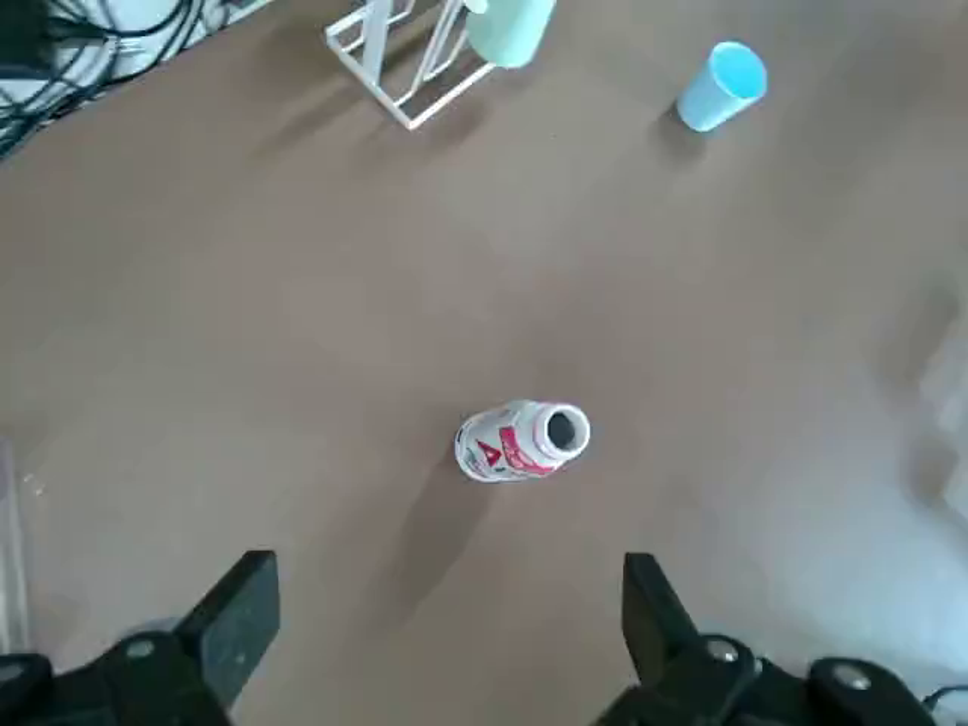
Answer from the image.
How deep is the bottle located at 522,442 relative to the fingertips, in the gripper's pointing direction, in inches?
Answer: 10.6 in
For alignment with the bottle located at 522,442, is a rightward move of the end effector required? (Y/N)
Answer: Y
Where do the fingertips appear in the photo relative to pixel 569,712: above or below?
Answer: above
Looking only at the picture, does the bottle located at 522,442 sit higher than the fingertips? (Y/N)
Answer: Y
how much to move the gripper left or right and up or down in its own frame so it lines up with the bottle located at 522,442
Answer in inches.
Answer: right by 1.2 in, down by 1.4 in
